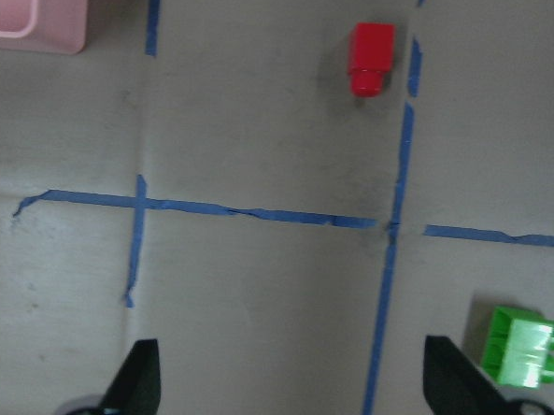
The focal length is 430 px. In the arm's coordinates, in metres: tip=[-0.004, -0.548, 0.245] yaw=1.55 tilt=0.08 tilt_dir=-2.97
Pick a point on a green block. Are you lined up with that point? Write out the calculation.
Green block: at (518, 359)
Where the gripper would land: (275, 244)
Error right in the picture ≈ 0.211 m
Error up in the picture ≈ -0.103 m
Picture right, in the arm's axes = (cos(yaw), sin(yaw)) = (cos(1.55), sin(1.55)) = (0.021, 1.000)
Picture up, in the arm's axes = (-sin(yaw), cos(yaw)) = (-1.000, 0.021)
Move = error right × picture right + error up × picture up = 0.211 × (0.021, 1.000) + (-0.103) × (-1.000, 0.021) = (0.107, 0.209) m
Goal = tip + move = (-0.004, -0.548) + (0.107, 0.209) = (0.103, -0.339) m
Distance to move = √(0.107² + 0.209²) = 0.235 m
Lined up (within 0.02 m)? 0.235 ≥ 0.02, so no
